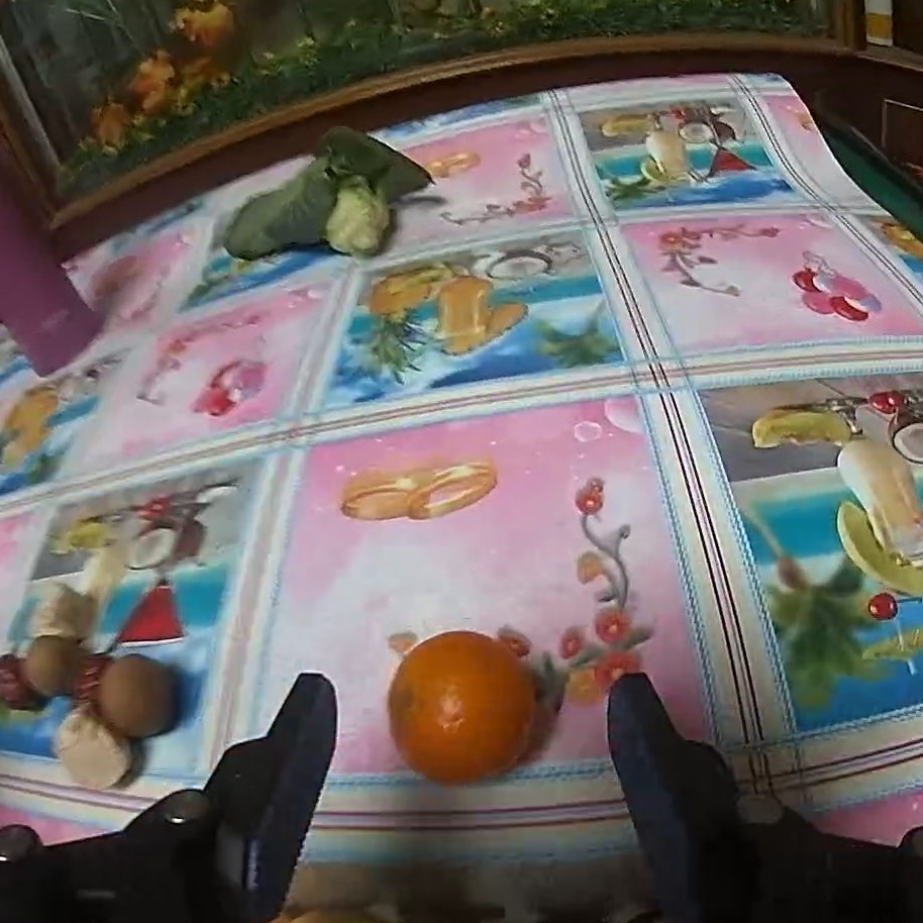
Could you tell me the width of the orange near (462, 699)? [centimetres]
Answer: Best guess: 3.2 cm.
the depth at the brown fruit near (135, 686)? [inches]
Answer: Somewhere near 6.3 in.
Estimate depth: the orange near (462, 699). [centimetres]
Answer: Depth: 12.7 cm.
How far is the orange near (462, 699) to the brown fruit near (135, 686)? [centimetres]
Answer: They're about 10.3 cm apart.
